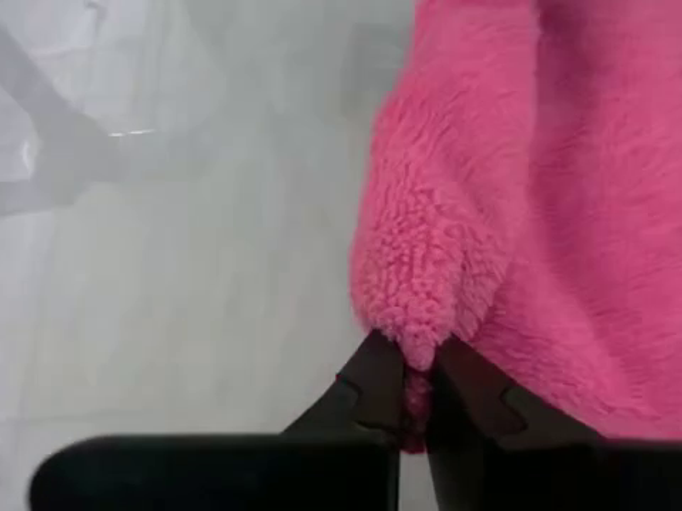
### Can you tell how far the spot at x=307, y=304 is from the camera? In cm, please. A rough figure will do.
Depth: 15cm.

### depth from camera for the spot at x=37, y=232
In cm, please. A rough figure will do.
The depth is 19cm.

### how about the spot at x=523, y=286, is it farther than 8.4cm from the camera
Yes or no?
yes

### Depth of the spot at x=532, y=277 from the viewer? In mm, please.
I'd say 119mm.

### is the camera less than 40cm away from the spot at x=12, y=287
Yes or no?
yes

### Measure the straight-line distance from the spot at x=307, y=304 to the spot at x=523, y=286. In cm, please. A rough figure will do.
approx 7cm

